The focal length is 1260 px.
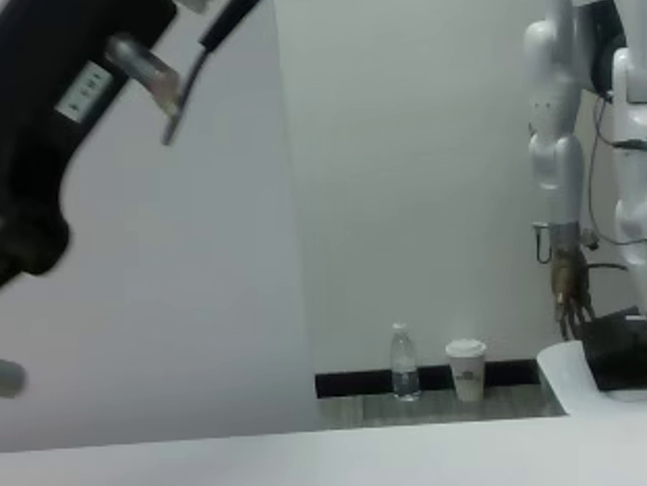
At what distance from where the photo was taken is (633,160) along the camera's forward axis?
1.890 metres

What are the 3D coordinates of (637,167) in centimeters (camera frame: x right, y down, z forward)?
(45.2, -11.2, 188.9)

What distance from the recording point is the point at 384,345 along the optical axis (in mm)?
3011

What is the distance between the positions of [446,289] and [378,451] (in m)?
2.251

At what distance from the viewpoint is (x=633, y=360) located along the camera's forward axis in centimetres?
216.1

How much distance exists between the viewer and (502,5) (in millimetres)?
2775

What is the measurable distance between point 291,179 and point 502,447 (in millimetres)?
201

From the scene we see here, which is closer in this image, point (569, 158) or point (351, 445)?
point (351, 445)

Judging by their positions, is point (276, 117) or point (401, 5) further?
point (401, 5)

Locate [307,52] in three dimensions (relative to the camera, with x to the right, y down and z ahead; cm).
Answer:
(-3.3, -42.5, 281.3)

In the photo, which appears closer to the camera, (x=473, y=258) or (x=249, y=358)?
(x=249, y=358)

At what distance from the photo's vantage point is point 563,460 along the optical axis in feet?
2.319

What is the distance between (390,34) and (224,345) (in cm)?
206.7

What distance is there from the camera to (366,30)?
279.7 centimetres

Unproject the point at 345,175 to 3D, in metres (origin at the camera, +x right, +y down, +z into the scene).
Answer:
(0.050, -0.154, 2.901)

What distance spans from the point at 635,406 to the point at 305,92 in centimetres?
106.3

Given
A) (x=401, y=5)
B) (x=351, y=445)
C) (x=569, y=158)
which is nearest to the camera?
(x=351, y=445)

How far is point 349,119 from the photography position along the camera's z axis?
2863mm

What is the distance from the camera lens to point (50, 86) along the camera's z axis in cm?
42.1

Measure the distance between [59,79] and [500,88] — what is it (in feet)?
8.125

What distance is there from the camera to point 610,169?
2.426m

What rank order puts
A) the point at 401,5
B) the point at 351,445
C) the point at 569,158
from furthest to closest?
1. the point at 401,5
2. the point at 569,158
3. the point at 351,445

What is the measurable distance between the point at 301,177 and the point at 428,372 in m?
0.544
